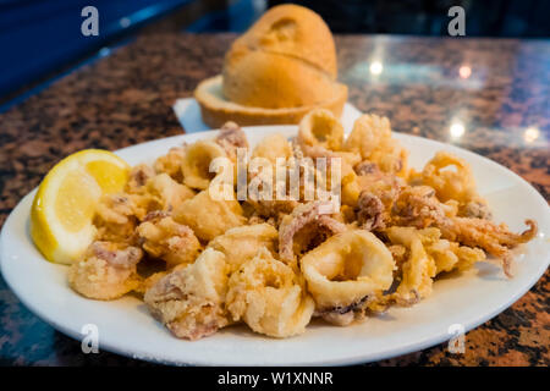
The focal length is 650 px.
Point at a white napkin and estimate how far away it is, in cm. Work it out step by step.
Location: (197, 122)
Edges: (177, 115), (358, 115)
Span in pixels = 358 - 177 = 181 px
Real span: about 15.9 cm
Depth = focal length * real span / span in pixels = 650 * 15.9 / 181 = 57.1 cm
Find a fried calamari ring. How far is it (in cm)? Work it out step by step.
Location: (347, 269)
Edges: (308, 284), (390, 253)
Span in pixels = sqrt((390 - 308)^2 + (284 - 253)^2) = 88 px
Real span: about 4.3 cm
Depth = focal length * real span / span in pixels = 650 * 4.3 / 88 = 31.8 cm
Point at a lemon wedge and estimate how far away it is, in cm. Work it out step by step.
Location: (73, 202)
Edges: (42, 253), (105, 150)
Span in pixels = sqrt((105 - 42)^2 + (253 - 150)^2) = 121 px
Real span: about 6.7 cm
Depth = focal length * real span / span in pixels = 650 * 6.7 / 121 = 36.0 cm
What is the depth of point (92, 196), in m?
0.371
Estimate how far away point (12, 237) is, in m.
0.342
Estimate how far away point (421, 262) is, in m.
0.318
